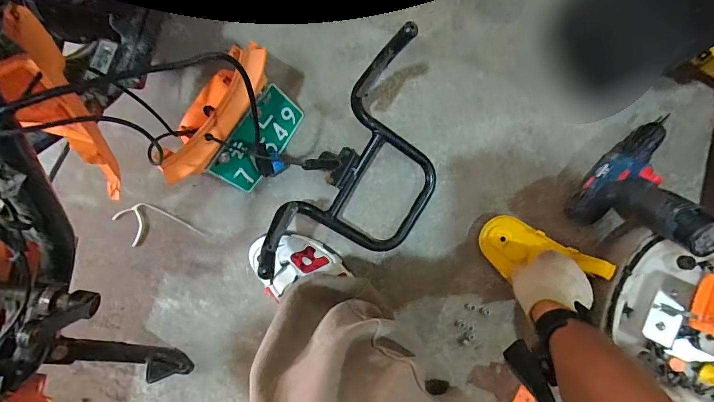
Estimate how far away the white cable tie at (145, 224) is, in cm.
64.0
